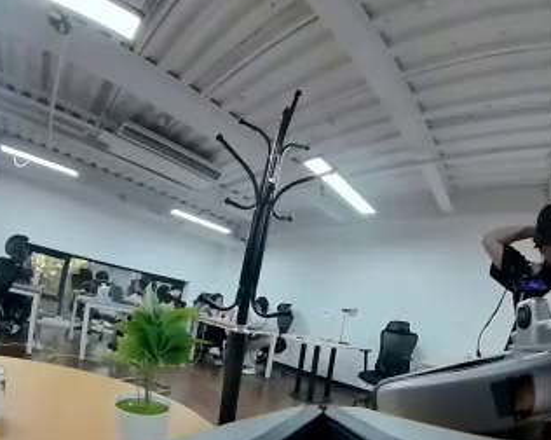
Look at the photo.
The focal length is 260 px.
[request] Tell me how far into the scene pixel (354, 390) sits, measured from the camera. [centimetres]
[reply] About 329.6 centimetres
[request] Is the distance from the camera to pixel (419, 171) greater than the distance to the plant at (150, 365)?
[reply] Yep
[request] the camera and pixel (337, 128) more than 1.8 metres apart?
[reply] Yep
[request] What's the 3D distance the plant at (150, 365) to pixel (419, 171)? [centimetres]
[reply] About 363.0 centimetres
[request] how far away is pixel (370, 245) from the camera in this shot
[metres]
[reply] About 3.990 metres
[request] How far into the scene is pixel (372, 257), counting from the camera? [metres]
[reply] About 3.906 metres
